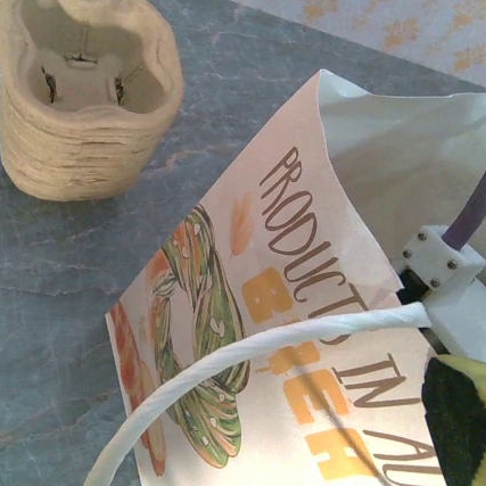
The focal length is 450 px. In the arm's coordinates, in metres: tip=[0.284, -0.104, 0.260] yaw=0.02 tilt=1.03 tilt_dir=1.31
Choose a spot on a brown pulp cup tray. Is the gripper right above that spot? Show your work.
Brown pulp cup tray: at (91, 85)
Going straight down, the gripper lands at: (47, 440)
Gap right in the picture ≈ -0.018 m (as if seen from straight overhead; perspective puts the point's pixel right of the landing spot)
Gap up in the picture ≈ 0.210 m
Picture right, in the arm's axes = (cos(yaw), sin(yaw)) = (cos(0.02), sin(0.02)) = (1.000, 0.020)
Picture up, in the arm's axes = (-sin(yaw), cos(yaw)) = (-0.020, 1.000)
Move = gap right * picture right + gap up * picture up = -0.018 * (1.000, 0.020) + 0.210 * (-0.020, 1.000) = (-0.022, 0.210) m
Target = tip + move = (0.284, -0.104) + (-0.022, 0.210) = (0.262, 0.106) m
Length of the move = sqrt((-0.022)^2 + 0.210^2) = 0.211 m
Lined up (within 0.02 m)? 0.211 >= 0.02, so no
